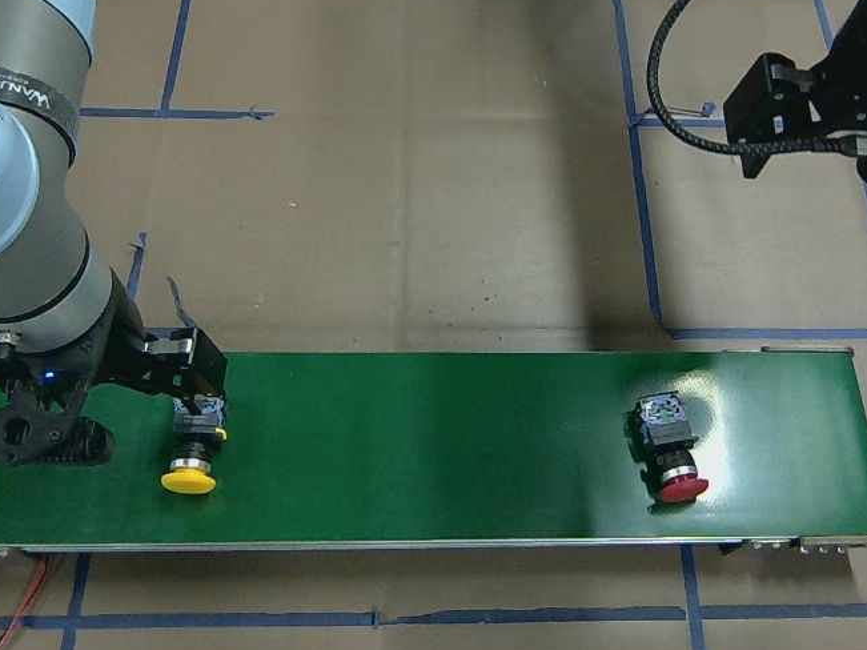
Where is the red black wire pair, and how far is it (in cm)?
(44, 562), 73.3 cm
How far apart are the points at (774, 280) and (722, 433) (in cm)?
20.7
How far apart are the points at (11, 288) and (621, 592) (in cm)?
53.2
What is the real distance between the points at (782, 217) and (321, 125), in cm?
48.1
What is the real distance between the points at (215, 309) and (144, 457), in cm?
17.0
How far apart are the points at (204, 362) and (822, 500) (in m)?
0.482
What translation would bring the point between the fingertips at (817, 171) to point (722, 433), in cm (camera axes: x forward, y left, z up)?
15.0, 2.1, -20.9
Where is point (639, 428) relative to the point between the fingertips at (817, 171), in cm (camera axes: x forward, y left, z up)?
14.1, 9.0, -20.2
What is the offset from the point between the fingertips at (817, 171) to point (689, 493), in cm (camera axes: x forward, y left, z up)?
10.3, 5.9, -24.2
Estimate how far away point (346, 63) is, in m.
1.004
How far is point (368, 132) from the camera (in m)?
0.956
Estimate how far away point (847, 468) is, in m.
0.743
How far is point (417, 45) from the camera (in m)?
1.023
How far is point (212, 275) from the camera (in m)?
0.876
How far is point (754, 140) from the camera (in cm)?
55.8
